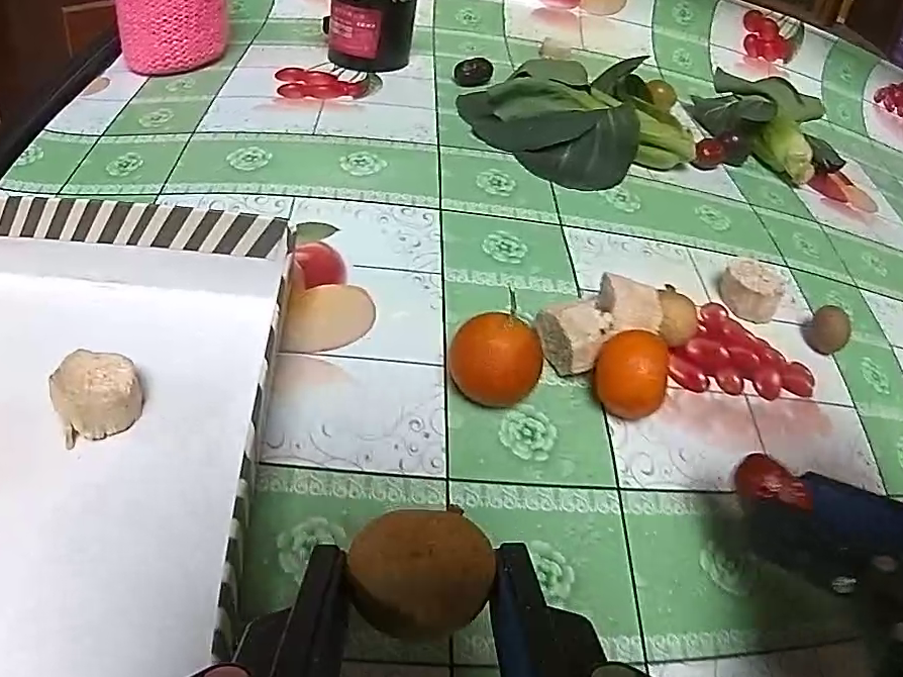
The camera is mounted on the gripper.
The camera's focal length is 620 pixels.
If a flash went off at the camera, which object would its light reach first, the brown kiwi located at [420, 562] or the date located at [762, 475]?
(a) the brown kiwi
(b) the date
(a)

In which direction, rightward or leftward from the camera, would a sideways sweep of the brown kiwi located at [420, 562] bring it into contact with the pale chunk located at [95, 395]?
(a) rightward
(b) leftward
(b)

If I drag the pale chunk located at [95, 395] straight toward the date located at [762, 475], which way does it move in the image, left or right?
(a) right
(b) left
(a)

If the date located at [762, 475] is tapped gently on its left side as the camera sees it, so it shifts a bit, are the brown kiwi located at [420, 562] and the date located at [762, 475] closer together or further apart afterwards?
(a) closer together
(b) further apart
(b)

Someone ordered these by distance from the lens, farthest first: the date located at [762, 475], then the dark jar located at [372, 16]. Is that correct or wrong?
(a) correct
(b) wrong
(b)

